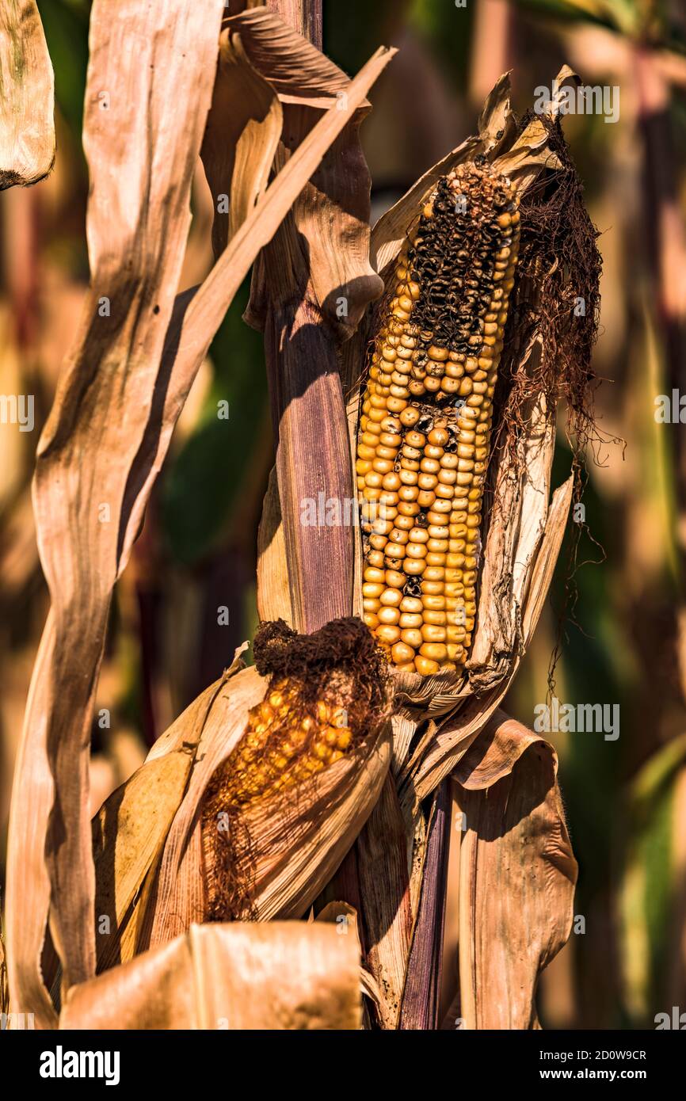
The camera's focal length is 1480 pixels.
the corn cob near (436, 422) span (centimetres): 17.1
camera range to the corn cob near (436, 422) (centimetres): 49.7
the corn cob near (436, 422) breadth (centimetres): 4.3
